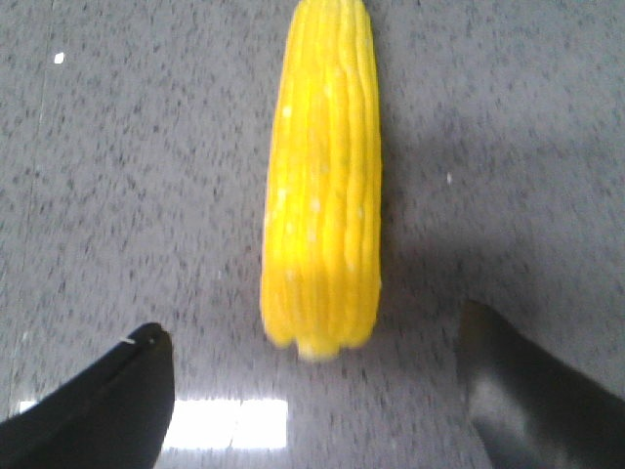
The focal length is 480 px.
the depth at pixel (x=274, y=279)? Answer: 7.6 inches.
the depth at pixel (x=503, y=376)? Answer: 3.7 inches.
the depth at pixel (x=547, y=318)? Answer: 9.1 inches.
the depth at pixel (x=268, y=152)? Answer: 9.6 inches.
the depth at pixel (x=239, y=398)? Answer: 8.8 inches.
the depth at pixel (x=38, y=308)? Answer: 9.1 inches.
